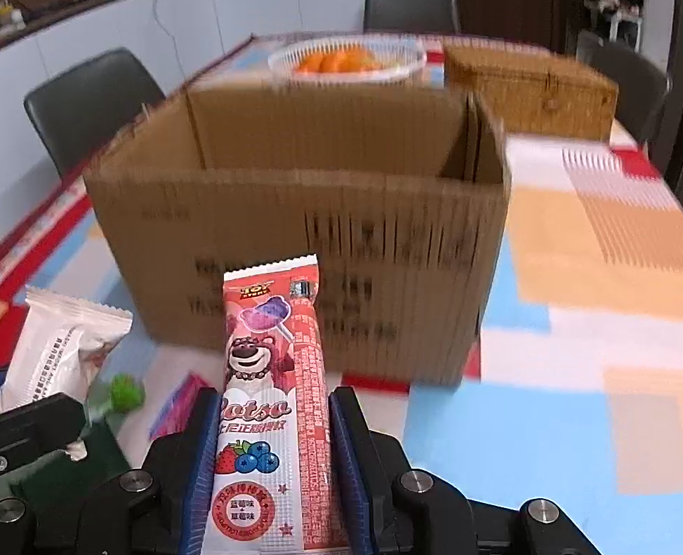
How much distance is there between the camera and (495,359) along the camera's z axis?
0.29 m

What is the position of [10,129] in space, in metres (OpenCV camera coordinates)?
(-0.840, -0.398, 0.833)

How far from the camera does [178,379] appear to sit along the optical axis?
0.29 meters

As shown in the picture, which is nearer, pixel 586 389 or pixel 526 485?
pixel 526 485

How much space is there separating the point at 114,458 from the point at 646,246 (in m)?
0.52

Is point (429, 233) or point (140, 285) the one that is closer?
point (429, 233)

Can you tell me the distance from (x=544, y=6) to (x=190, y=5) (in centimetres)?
185.8

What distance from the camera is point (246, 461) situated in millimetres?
89

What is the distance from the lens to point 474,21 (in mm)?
2043

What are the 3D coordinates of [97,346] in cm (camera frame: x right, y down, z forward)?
(-8.7, 2.5, 13.7)

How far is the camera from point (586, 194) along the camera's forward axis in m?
0.45

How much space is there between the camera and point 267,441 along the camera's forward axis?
93mm

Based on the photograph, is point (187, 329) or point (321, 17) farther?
point (321, 17)

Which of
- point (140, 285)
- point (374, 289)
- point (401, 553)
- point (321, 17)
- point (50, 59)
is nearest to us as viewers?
point (401, 553)

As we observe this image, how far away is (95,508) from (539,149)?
1.973 feet

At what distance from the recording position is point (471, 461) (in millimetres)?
239

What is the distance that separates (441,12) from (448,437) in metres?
1.69

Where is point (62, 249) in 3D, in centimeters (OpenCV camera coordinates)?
(-31.1, -3.3, 41.2)

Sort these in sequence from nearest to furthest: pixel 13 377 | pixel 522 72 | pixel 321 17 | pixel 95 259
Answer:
pixel 13 377 < pixel 95 259 < pixel 522 72 < pixel 321 17

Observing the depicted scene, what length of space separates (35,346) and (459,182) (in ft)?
0.98

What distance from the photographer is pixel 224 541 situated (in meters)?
0.08

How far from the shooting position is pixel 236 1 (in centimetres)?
174.5

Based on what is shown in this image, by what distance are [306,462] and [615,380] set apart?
0.28m
